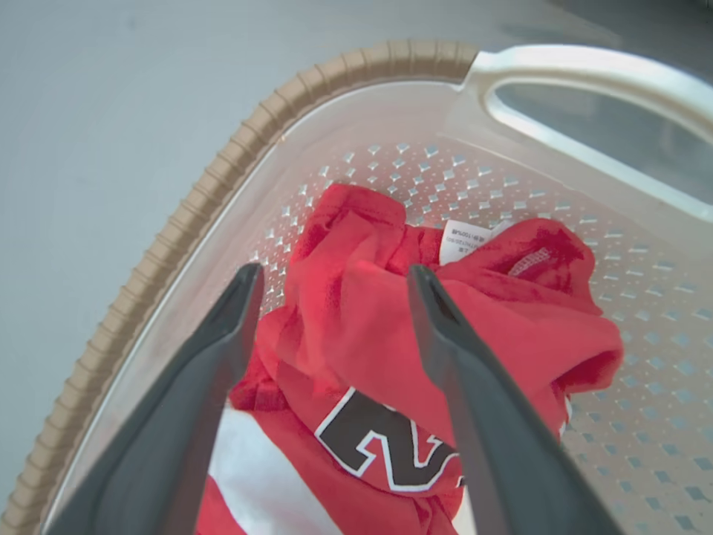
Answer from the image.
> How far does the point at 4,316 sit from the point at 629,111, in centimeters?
49.3 centimeters
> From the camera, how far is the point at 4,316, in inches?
9.6 inches
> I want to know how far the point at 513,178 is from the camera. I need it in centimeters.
16.4 centimeters
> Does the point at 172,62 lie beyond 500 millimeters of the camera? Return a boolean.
False
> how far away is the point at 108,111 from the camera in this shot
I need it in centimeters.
26.8 centimeters
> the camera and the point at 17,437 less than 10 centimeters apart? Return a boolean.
False
